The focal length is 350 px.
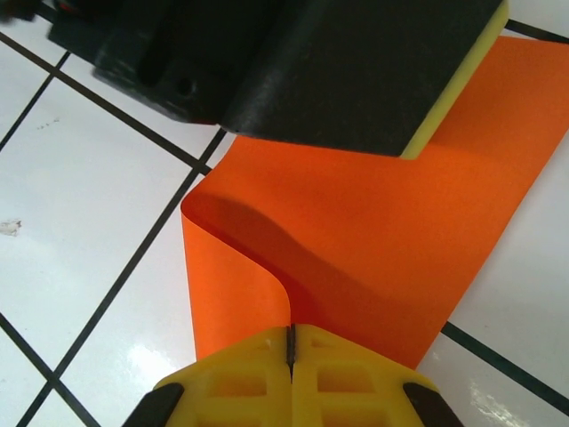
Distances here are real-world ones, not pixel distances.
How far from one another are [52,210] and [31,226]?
0.040 feet

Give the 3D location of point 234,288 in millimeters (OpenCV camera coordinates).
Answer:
(-17, 24, 116)

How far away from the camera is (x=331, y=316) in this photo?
0.114 metres

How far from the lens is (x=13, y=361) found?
14.1 cm

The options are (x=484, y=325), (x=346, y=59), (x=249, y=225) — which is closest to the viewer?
(x=346, y=59)

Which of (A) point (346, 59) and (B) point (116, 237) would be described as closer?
(A) point (346, 59)

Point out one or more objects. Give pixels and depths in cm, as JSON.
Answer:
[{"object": "orange paper", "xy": [382, 222], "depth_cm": 11.6}]

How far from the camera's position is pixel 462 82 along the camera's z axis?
71 millimetres

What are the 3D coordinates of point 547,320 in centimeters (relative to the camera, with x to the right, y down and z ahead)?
(7.5, 3.0, 9.9)

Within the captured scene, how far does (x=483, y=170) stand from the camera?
11.2cm

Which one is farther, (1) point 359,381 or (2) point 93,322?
(2) point 93,322

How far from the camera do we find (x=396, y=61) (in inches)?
2.41

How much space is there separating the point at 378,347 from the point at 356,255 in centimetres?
2.9

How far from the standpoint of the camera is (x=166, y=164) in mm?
143

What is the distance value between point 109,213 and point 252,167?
64mm

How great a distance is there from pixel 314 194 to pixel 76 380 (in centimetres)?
11.4

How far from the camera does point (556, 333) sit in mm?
98

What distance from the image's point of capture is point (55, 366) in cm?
13.6
